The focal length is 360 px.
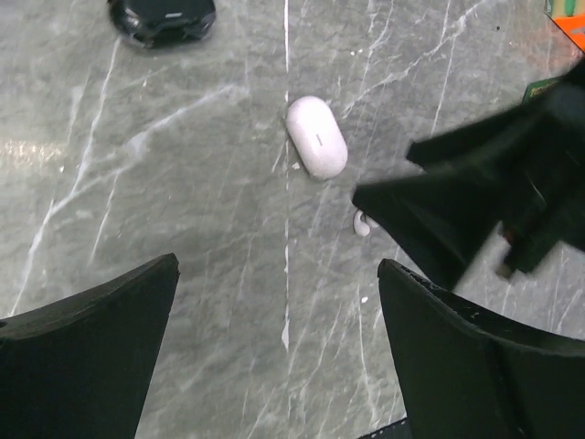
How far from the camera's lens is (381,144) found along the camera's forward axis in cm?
34.4

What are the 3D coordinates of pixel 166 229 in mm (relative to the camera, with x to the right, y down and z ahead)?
(-85, 5, 244)

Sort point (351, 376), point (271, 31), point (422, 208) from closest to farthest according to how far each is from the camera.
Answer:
point (422, 208)
point (271, 31)
point (351, 376)

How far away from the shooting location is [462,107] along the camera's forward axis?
40.8cm

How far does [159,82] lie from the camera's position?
23.9cm

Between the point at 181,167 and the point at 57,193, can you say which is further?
the point at 181,167

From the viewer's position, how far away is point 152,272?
0.124 m

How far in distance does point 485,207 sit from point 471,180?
0.047ft

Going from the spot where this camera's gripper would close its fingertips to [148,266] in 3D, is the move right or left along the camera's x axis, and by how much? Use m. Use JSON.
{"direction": "left", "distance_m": 0.044}

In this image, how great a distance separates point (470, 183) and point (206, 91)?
0.187m

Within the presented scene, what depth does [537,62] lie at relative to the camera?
0.491m

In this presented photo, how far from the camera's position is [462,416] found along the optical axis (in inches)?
3.09

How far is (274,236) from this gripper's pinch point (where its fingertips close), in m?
0.138

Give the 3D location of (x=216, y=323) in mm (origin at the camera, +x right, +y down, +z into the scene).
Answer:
(-56, 75, 265)

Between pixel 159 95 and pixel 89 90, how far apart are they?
4.2cm

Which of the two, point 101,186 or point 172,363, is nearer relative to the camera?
point 101,186

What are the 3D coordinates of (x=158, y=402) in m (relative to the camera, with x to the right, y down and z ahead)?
(-0.092, 0.125, 0.245)

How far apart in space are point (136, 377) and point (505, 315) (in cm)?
49.4

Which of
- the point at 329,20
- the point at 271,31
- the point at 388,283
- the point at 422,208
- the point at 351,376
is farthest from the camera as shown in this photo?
the point at 351,376

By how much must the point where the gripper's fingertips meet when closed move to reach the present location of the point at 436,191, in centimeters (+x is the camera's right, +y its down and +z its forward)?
(7.5, -3.2, 2.1)

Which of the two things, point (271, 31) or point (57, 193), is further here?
point (271, 31)

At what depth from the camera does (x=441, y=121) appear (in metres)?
0.389

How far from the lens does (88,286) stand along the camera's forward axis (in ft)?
0.725

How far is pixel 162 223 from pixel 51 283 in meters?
0.073

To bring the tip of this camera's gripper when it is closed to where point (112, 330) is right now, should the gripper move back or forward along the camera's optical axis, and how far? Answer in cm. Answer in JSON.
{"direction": "back", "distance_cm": 5.3}

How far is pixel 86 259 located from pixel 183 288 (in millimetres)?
64

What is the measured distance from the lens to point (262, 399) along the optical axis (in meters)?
0.286
